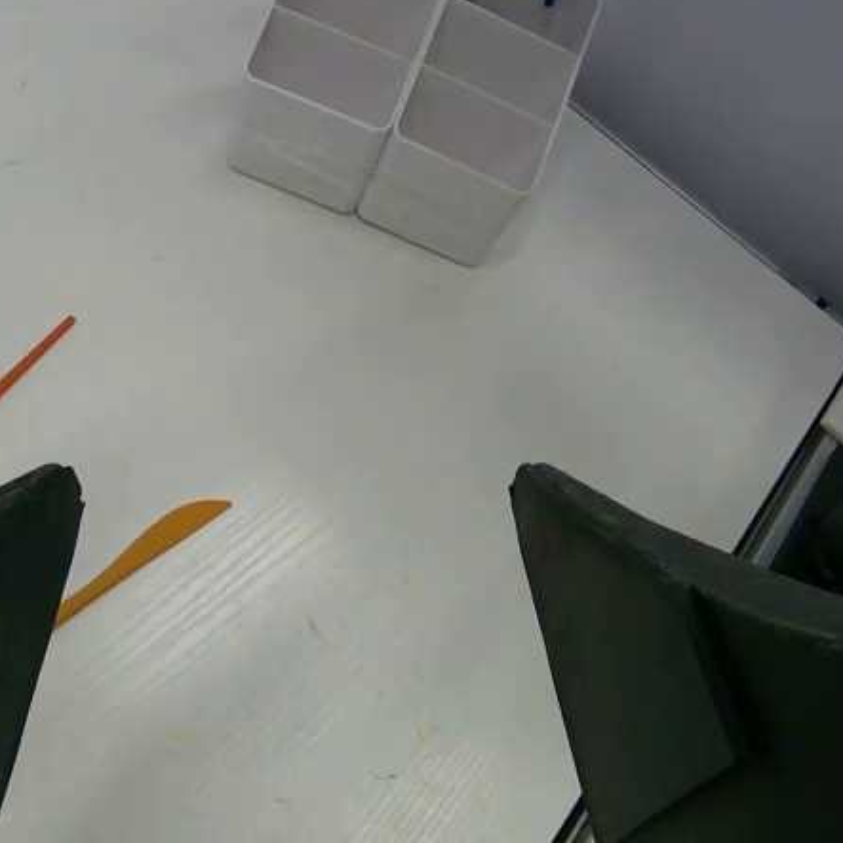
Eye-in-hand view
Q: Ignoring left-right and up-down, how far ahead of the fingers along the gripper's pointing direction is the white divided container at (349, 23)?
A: Approx. 40.6 cm.
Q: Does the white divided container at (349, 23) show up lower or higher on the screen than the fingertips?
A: Higher.
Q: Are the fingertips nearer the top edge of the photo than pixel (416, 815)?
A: Yes.
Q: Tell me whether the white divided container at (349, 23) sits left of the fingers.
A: No
